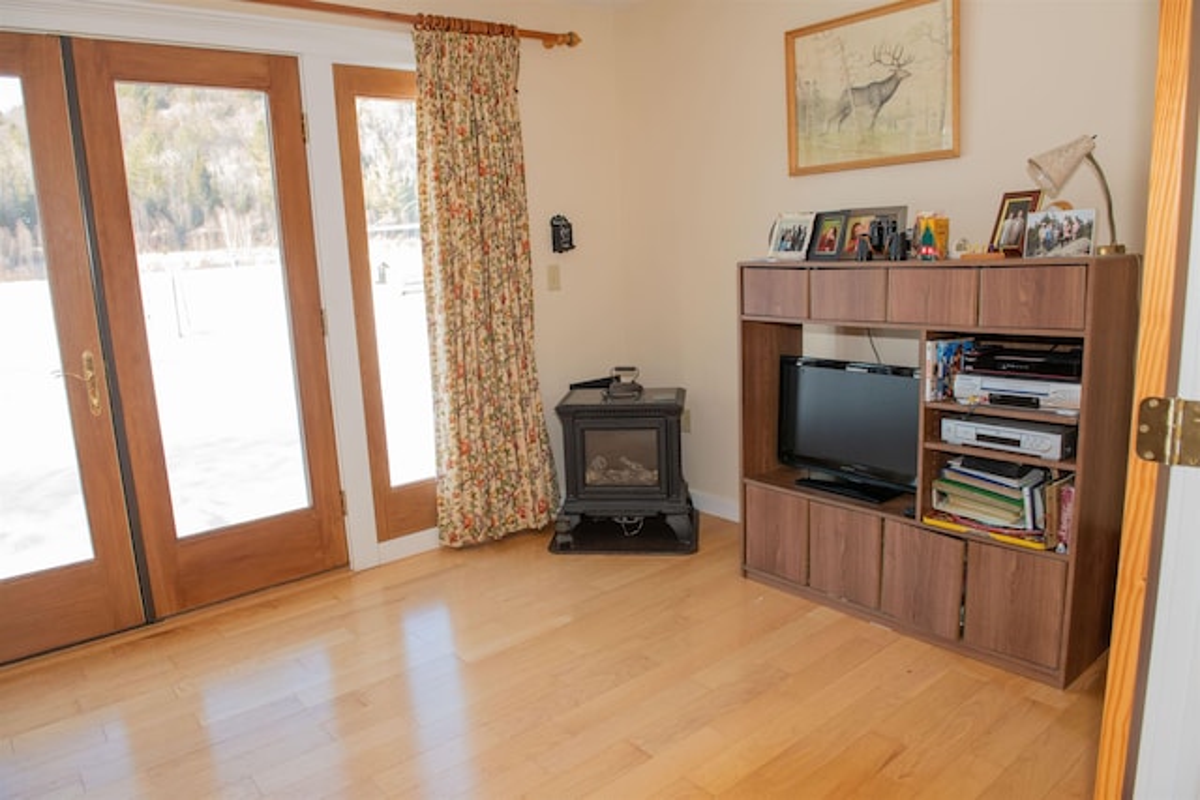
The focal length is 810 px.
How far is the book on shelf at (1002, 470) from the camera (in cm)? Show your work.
Edges: (948, 463), (1043, 481)
Actual span ≈ 31.2 cm
Apparent span = √((1043 − 948)² + (481 − 463)²) = 97 px
Depth = focal length × actual span ÷ apparent span = 810 × 31.2 ÷ 97 = 260.5 cm
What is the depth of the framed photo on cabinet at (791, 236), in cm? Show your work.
Edges: (768, 236), (811, 236)
Actual span ≈ 16.7 cm
Apparent span = 811 − 768 = 43 px
Depth = focal length × actual span ÷ apparent span = 810 × 16.7 ÷ 43 = 314.6 cm
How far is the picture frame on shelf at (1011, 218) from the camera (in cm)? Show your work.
Edges: (1024, 190), (1005, 256)
Actual span ≈ 21.8 cm
Apparent span = √((1024 − 1005)² + (256 − 190)²) = 69 px
Depth = focal length × actual span ÷ apparent span = 810 × 21.8 ÷ 69 = 255.9 cm
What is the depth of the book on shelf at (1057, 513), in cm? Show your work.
Edges: (1060, 477), (1060, 552)
Actual span ≈ 22.9 cm
Apparent span = 552 − 477 = 75 px
Depth = focal length × actual span ÷ apparent span = 810 × 22.9 ÷ 75 = 247.3 cm
